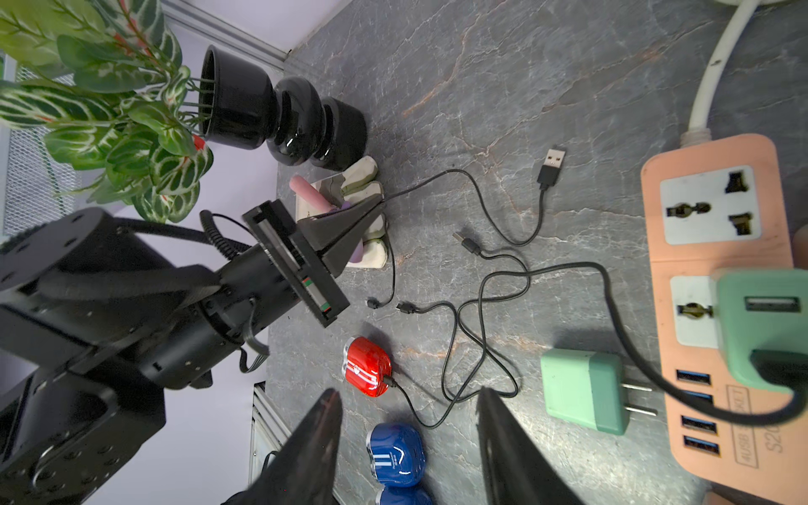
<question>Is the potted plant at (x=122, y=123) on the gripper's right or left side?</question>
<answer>Should be left.</answer>
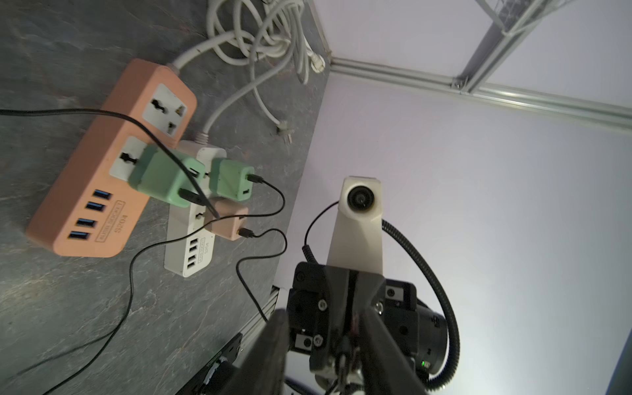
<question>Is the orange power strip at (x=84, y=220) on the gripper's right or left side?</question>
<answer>Should be left.</answer>
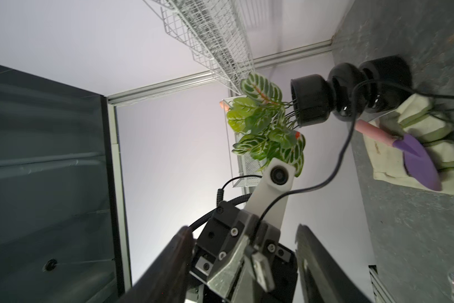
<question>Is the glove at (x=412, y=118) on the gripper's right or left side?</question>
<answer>Should be right.</answer>
